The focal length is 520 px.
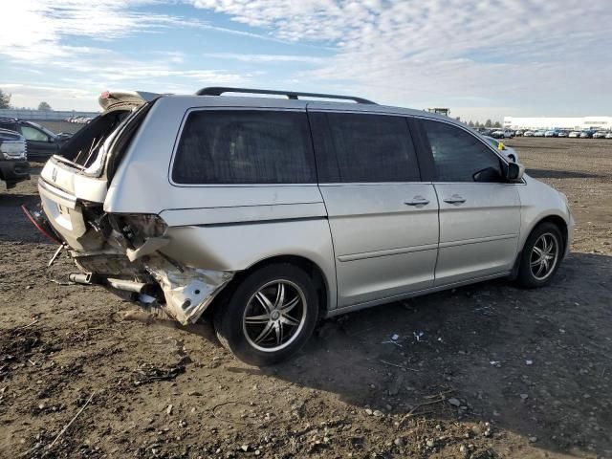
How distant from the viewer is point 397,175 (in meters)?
4.47

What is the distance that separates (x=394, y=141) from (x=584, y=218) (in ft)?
24.0

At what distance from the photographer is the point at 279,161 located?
3.85 meters

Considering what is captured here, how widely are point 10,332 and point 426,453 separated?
3.44 m

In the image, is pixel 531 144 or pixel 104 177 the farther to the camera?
pixel 531 144

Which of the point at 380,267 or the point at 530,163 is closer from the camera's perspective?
the point at 380,267

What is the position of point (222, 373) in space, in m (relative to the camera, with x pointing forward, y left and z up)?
(3.80, 0.61, -1.05)

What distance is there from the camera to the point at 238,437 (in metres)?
3.06

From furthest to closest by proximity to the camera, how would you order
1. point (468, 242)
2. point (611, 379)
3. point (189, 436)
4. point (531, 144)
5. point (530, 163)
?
point (531, 144) > point (530, 163) > point (468, 242) > point (611, 379) > point (189, 436)

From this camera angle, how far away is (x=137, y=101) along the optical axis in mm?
3855

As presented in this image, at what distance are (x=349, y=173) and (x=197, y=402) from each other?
2053 mm

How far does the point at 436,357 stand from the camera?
162 inches

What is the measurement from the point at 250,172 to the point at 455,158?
221cm

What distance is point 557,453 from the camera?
9.83 feet

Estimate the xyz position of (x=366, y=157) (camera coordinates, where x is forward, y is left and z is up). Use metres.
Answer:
(4.32, -0.50, 0.60)

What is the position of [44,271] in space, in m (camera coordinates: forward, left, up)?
(6.05, 3.04, -0.48)

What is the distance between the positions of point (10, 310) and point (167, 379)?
81.7 inches

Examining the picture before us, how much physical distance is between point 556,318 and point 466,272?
93 cm

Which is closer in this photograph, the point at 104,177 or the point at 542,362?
the point at 104,177

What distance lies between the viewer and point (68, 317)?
4.68m

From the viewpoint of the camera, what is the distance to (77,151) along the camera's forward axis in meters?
4.37

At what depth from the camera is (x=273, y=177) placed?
3.79 meters

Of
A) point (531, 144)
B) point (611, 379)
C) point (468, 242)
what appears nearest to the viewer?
point (611, 379)
